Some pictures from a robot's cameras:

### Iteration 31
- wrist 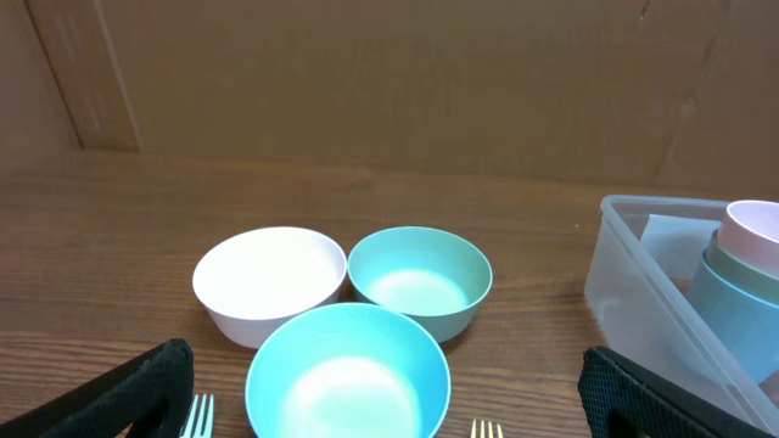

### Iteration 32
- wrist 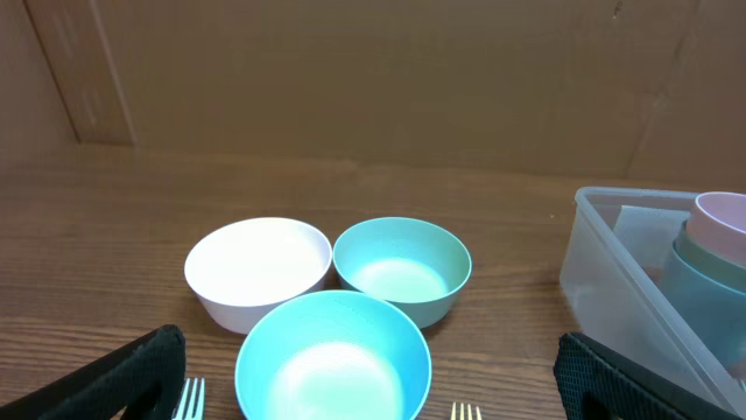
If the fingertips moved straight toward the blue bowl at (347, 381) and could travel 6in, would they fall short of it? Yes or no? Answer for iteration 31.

yes

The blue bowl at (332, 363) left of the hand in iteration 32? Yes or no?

yes

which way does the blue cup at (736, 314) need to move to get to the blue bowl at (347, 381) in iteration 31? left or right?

left

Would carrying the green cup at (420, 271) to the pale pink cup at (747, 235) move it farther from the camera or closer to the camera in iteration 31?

closer

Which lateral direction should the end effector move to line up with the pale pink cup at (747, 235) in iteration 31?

right

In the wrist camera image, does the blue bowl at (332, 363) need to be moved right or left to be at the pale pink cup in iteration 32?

right

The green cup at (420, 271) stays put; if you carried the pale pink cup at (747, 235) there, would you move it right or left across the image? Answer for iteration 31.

left

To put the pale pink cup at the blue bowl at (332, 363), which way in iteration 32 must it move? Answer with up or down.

down

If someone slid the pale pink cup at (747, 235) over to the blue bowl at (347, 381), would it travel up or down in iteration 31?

down

